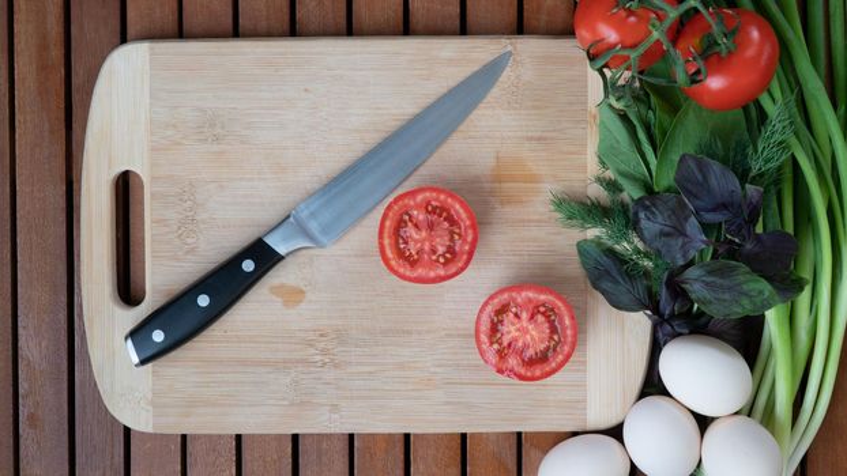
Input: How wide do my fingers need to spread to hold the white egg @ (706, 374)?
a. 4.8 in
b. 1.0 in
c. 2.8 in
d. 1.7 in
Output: d.
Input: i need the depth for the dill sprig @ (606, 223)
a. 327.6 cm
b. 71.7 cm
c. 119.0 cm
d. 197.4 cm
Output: b.
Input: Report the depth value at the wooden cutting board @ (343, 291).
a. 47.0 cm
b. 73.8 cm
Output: b.
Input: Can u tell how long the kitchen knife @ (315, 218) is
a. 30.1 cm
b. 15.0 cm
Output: a.
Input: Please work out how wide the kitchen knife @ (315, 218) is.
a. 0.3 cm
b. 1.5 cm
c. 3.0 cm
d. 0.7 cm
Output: c.
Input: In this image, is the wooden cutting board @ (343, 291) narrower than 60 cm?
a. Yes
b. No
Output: a.
